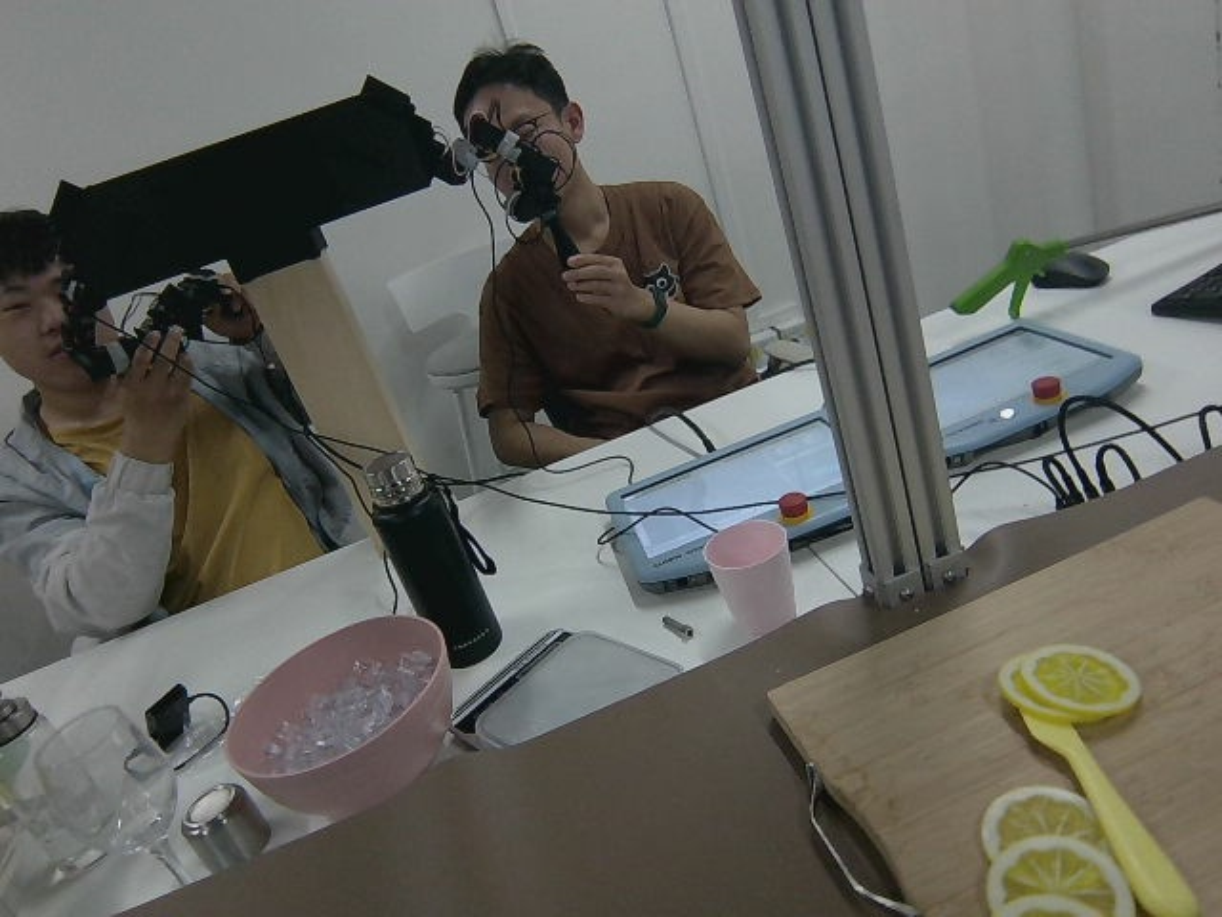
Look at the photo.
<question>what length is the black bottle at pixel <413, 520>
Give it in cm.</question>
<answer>I'd guess 23.2cm.</answer>
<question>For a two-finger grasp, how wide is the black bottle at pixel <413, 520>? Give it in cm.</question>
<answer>Looks like 6.5cm.</answer>
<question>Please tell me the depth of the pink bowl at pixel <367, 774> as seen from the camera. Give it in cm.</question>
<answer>Looks like 67.0cm.</answer>
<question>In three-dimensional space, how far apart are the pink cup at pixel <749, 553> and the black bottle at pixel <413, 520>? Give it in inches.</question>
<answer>approx 12.5in</answer>
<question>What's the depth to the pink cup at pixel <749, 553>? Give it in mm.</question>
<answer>It's roughly 822mm from the lens.</answer>
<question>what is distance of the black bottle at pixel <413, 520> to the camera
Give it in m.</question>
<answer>About 0.838m from the camera.</answer>
